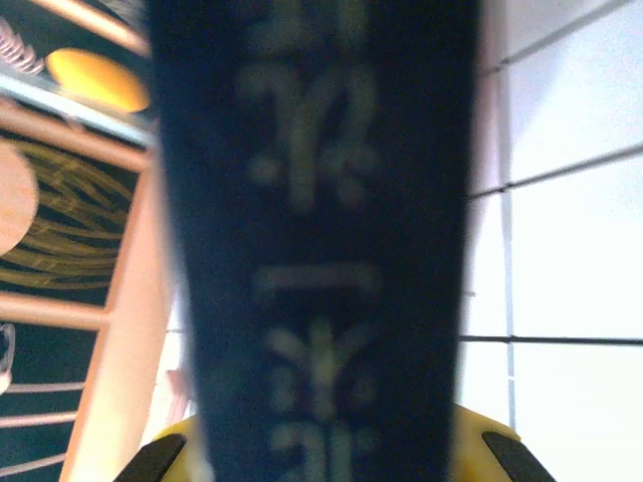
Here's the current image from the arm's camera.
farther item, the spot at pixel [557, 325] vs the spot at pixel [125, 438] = spot at pixel [125, 438]
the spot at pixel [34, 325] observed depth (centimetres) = 73.7
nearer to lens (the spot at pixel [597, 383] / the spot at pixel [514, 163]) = spot at pixel [597, 383]
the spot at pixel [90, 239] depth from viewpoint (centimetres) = 81.1
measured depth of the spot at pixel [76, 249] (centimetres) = 79.5
